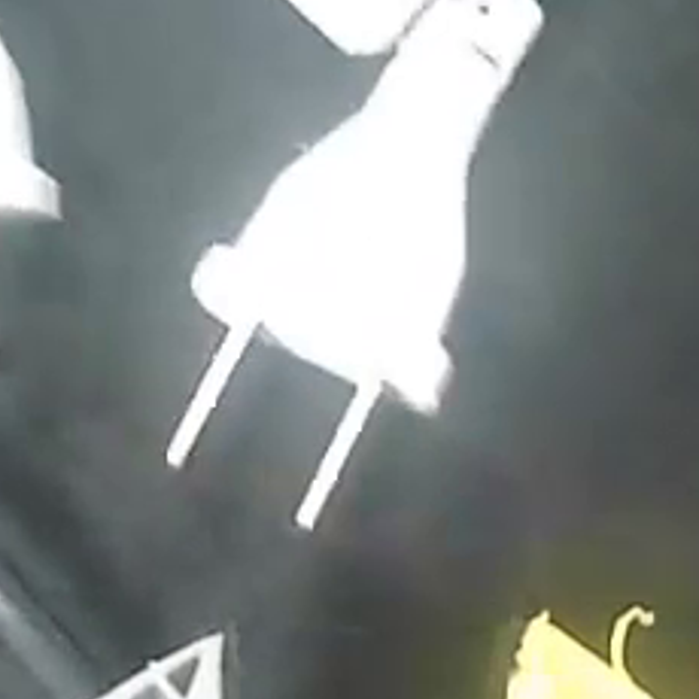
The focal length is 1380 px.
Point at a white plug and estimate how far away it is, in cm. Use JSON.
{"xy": [344, 268], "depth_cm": 12.1}
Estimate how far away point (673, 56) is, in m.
0.13
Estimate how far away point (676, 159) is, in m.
0.13
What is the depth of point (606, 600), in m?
0.13
